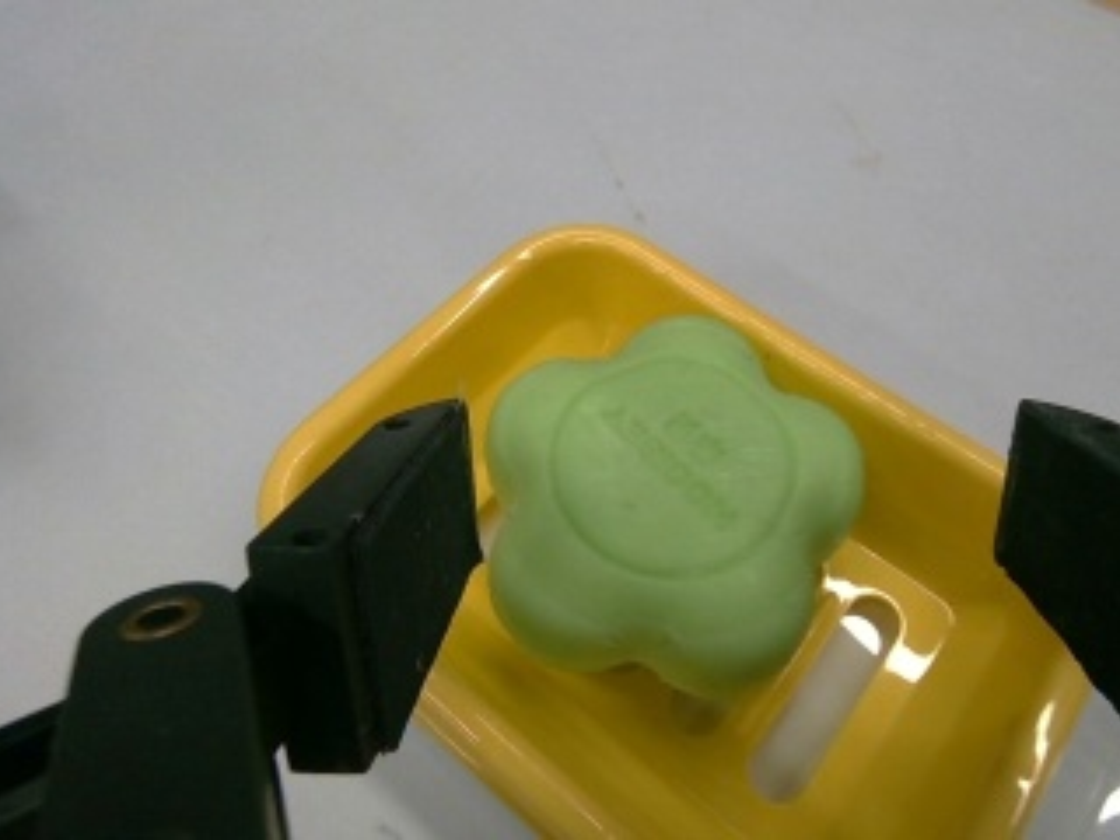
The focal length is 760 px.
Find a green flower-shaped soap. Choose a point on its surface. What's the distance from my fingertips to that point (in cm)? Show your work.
Where the fingertips would meet: pixel (731, 464), depth ~ 11.2 cm
Green flower-shaped soap: pixel (673, 502), depth ~ 11.6 cm
Forward = object depth - fingertip depth = 11.6 - 11.2 = 0.4 cm
Right of the fingertips ~ -0.8 cm
Down from the fingertips ~ 0.6 cm
Distance = sqrt(forward**2 + right**2 + down**2) = sqrt(0.4**2 + (-0.8)**2 + 0.6**2) = 1.1 cm
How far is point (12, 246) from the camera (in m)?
0.195
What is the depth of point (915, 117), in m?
0.232
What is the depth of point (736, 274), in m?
0.199
